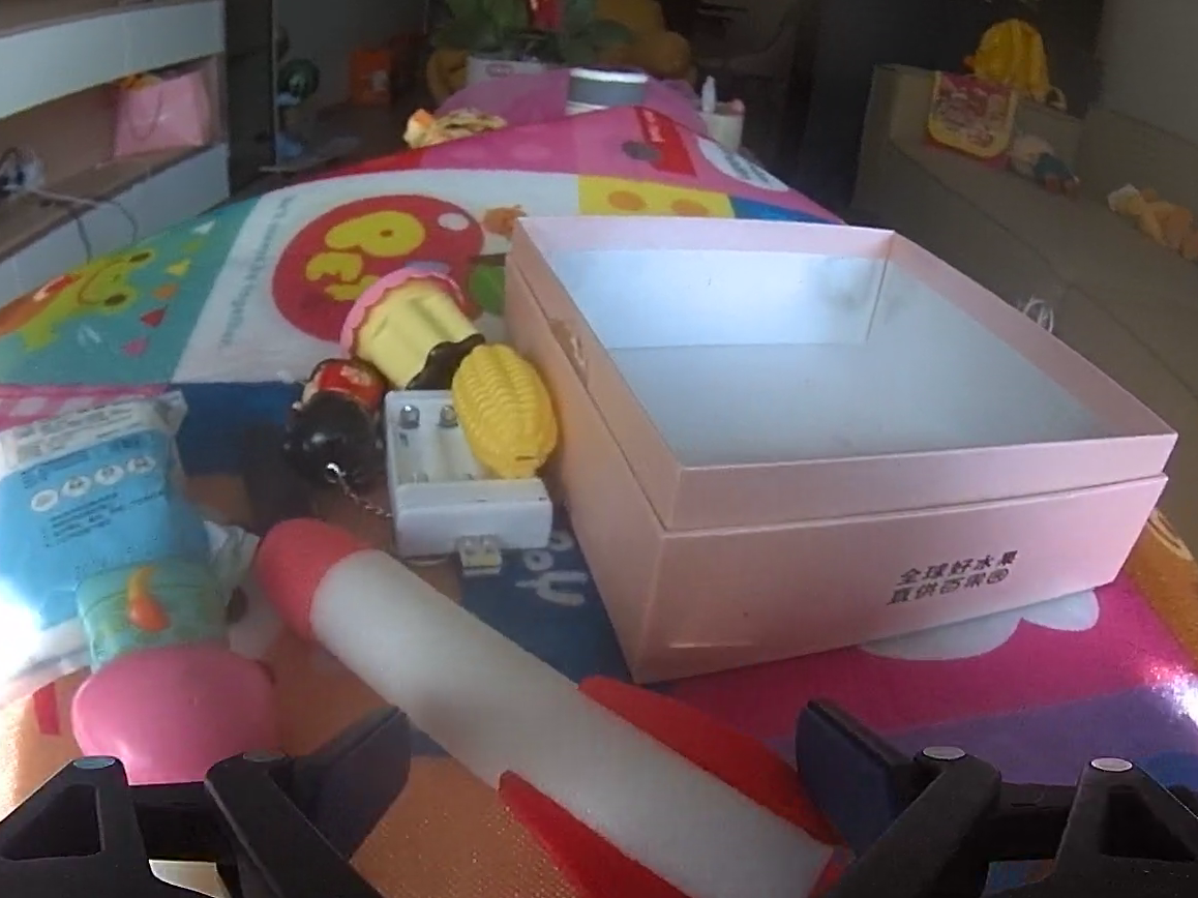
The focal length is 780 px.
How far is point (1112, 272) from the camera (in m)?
1.033
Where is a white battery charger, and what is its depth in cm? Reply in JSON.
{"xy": [454, 476], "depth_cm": 24.8}
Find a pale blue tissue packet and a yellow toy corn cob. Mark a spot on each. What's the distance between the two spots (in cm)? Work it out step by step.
Pale blue tissue packet: pixel (77, 487), depth ≈ 18.3 cm
Yellow toy corn cob: pixel (508, 415), depth ≈ 23.5 cm
Gap in the image plane ≈ 12.2 cm
Depth gap = 23.5 - 18.3 = 5.2 cm
Distance = √(gap in the image plane² + depth gap²) = √(12.2² + 5.2²) = 13.3 cm
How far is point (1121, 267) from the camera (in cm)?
106.2
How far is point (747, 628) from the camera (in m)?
0.203
